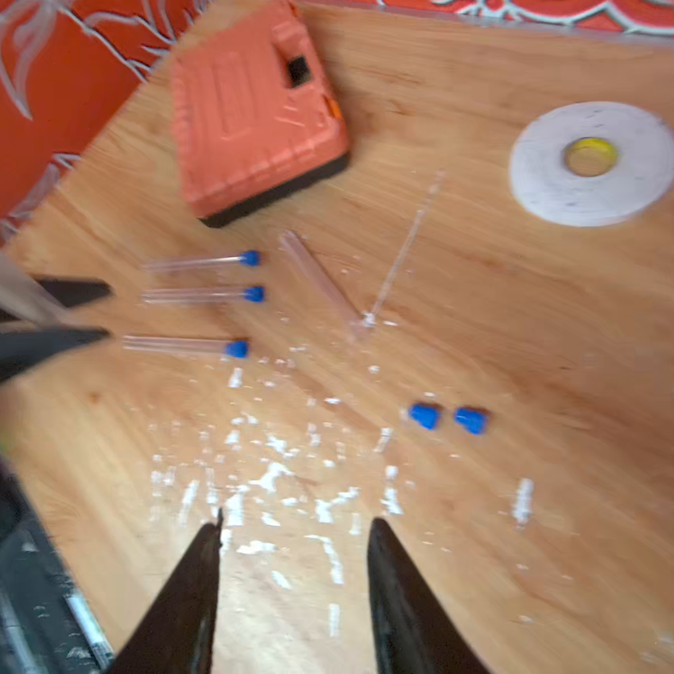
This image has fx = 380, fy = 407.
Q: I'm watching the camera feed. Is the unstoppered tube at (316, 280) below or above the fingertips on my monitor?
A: above
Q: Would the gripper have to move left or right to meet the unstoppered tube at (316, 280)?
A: right
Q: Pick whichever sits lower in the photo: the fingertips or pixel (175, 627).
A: pixel (175, 627)
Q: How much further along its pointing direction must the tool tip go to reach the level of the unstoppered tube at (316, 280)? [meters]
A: 0.308 meters
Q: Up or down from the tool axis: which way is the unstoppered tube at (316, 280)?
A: down
